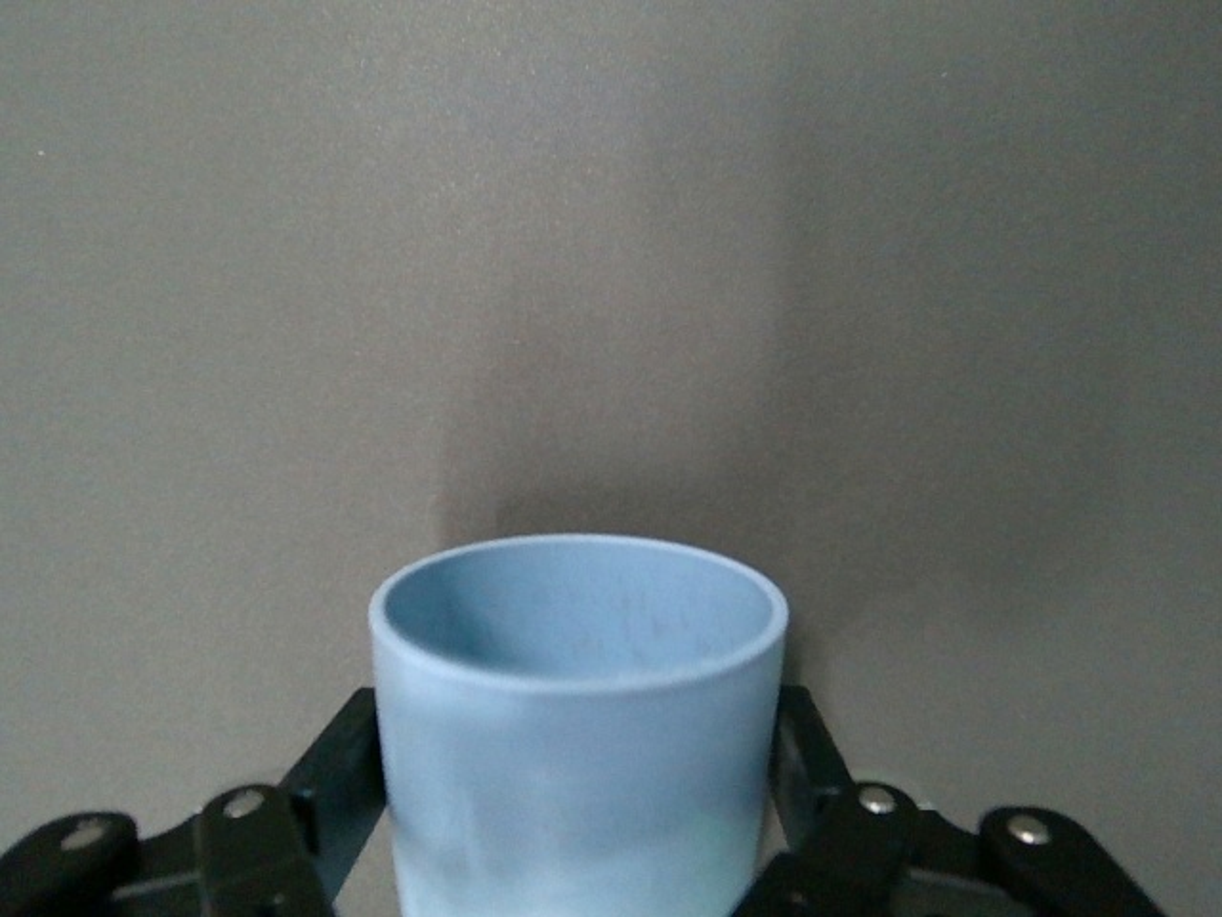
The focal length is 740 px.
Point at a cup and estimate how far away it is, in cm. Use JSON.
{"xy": [575, 686], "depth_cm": 11.1}
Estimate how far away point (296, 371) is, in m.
0.189
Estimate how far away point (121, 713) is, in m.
0.193
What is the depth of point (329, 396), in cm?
18.8
